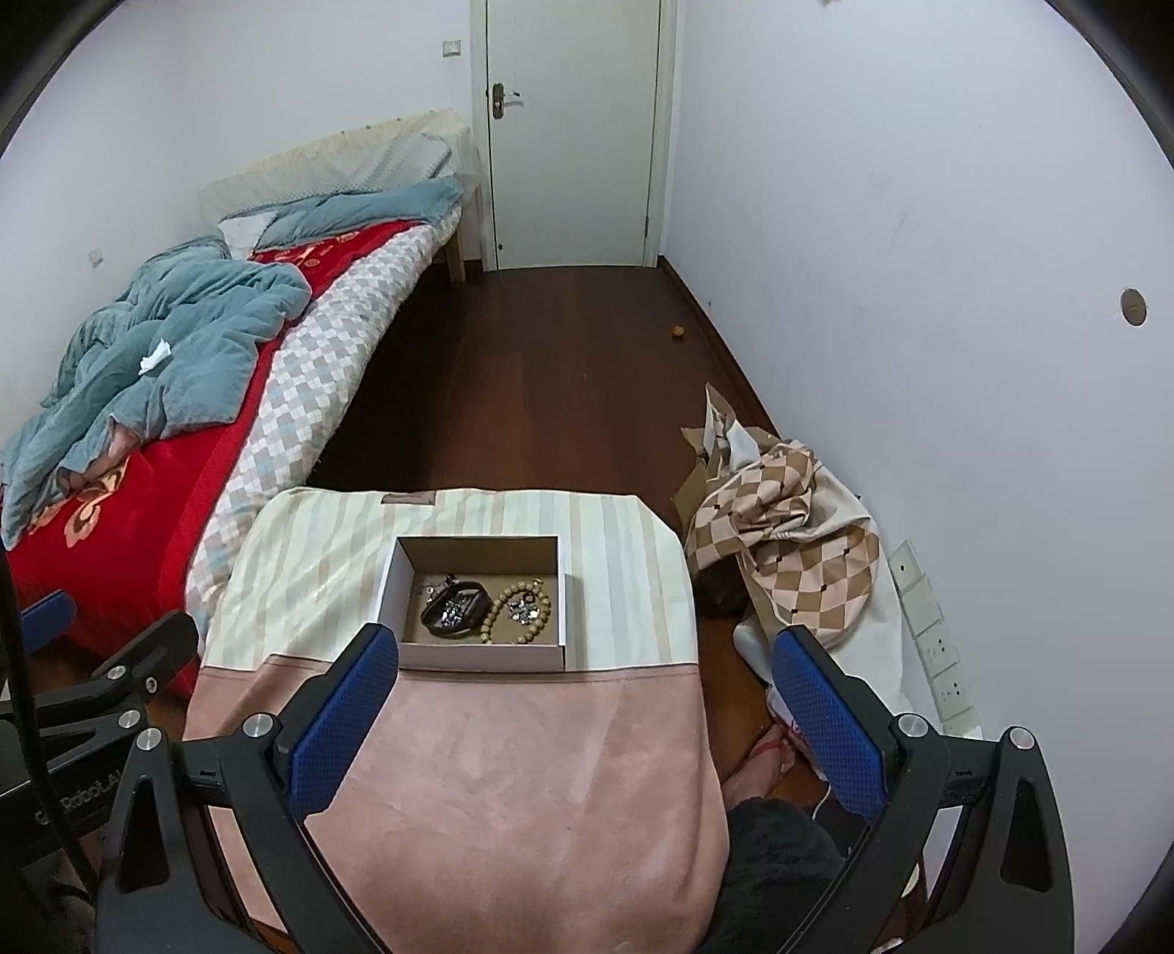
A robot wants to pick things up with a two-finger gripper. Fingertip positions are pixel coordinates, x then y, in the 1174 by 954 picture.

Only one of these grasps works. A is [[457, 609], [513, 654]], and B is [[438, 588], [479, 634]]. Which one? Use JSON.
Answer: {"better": "B", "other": "blocked"}

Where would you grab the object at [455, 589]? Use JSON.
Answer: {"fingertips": [[429, 594], [483, 635]]}

